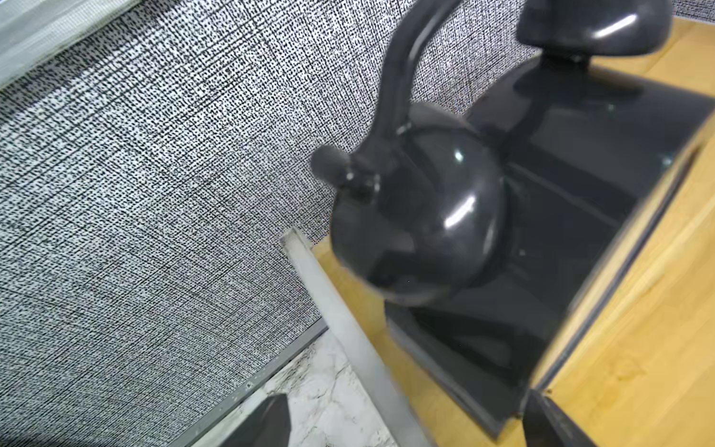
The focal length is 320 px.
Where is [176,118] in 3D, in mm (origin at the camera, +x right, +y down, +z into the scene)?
(-180, -99, 355)

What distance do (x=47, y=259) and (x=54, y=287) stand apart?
3.7cm

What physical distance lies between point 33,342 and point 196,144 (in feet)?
0.928

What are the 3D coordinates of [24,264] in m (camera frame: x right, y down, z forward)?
(-0.326, 0.039, 0.365)

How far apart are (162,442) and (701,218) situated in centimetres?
75.6

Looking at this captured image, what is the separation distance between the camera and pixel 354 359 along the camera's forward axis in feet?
0.472

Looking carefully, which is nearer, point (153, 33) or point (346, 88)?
point (153, 33)

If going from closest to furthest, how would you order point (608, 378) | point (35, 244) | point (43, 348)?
point (608, 378)
point (35, 244)
point (43, 348)

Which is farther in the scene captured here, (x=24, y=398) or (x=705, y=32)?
(x=24, y=398)

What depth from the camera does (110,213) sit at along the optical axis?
0.374 m

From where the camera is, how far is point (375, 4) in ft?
1.228

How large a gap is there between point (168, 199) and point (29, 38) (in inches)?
6.70

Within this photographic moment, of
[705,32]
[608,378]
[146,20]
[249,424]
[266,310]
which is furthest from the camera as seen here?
[266,310]

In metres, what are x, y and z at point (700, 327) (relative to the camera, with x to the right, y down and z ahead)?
(0.138, 0.039, 0.109)

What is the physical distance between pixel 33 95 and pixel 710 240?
46.2 cm

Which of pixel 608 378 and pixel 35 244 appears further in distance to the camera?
pixel 35 244

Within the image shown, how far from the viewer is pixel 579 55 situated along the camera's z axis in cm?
7.6

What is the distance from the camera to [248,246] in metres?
0.467

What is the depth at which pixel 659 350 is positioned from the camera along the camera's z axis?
11.1 cm

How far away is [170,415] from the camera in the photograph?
22.29 inches

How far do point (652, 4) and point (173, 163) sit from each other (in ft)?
1.335

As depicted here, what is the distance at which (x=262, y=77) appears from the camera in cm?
36.9

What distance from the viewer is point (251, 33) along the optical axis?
34.2 cm
